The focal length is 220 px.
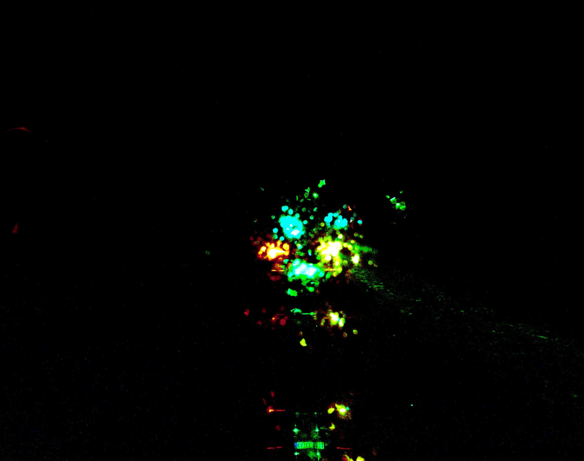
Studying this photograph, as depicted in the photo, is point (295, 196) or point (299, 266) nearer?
point (299, 266)

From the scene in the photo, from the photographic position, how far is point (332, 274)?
194 inches

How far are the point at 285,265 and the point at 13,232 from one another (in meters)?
13.2

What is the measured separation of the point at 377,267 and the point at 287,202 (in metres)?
43.7

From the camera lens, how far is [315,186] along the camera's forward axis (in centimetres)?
5139

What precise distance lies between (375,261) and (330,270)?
16.5 feet

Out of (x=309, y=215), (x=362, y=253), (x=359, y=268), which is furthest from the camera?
(x=309, y=215)

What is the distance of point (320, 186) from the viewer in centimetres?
5062

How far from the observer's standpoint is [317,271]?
4.86 metres

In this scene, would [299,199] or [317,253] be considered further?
[299,199]

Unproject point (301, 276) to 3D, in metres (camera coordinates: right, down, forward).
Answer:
(0.12, 1.04, 4.88)

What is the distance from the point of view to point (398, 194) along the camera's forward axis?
17733 mm

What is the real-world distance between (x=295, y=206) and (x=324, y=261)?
149ft

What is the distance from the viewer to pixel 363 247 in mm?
12121

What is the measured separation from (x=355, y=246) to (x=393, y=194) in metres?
7.17

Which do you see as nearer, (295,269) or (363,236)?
(295,269)

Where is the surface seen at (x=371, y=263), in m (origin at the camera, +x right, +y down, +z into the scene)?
(3.03, 1.34, 8.75)

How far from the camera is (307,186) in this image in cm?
5208

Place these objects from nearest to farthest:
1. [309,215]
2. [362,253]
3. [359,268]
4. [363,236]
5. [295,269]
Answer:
[295,269], [359,268], [362,253], [363,236], [309,215]

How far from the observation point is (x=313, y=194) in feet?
162

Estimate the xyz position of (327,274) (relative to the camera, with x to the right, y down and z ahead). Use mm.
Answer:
(703, 995, 4898)

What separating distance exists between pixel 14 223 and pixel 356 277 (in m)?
15.4

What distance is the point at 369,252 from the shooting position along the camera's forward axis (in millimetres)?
11165
